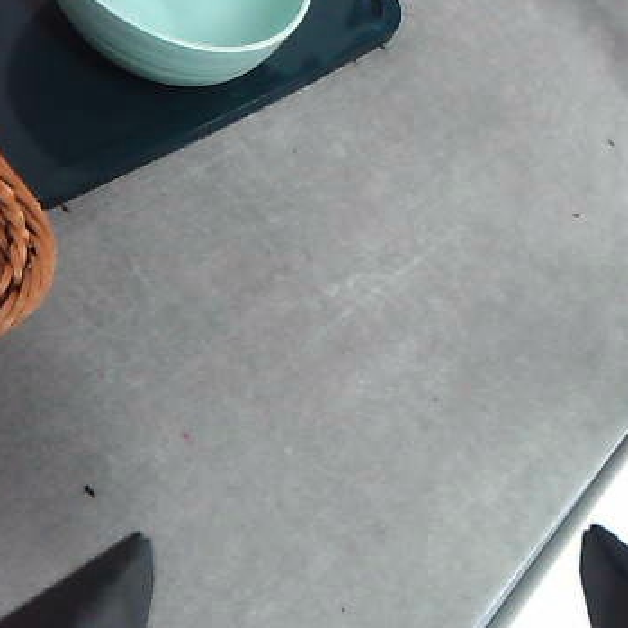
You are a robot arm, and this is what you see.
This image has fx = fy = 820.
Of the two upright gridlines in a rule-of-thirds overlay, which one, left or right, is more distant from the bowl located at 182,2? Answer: right
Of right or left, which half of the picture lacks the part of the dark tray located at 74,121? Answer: right
